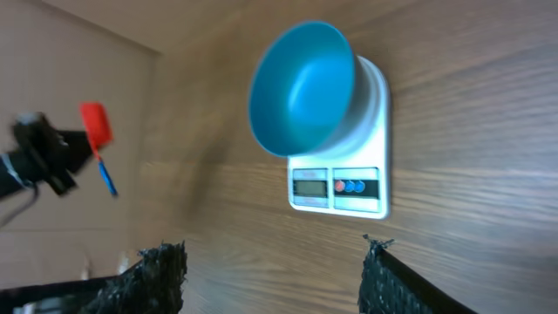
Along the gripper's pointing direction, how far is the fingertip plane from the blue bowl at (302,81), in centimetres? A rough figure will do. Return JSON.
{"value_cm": 35}

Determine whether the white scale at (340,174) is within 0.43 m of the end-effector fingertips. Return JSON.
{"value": true}

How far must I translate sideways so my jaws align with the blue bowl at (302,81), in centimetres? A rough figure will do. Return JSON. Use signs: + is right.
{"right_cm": 4}

